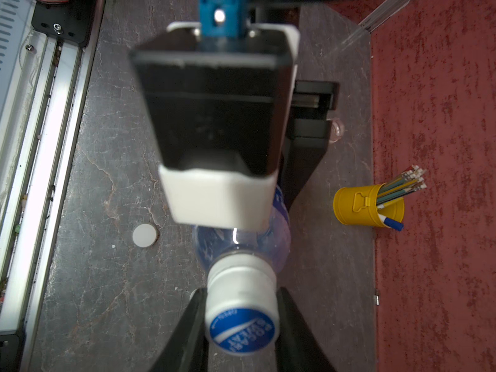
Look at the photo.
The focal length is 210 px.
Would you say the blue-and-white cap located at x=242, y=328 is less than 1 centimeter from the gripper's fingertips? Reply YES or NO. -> NO
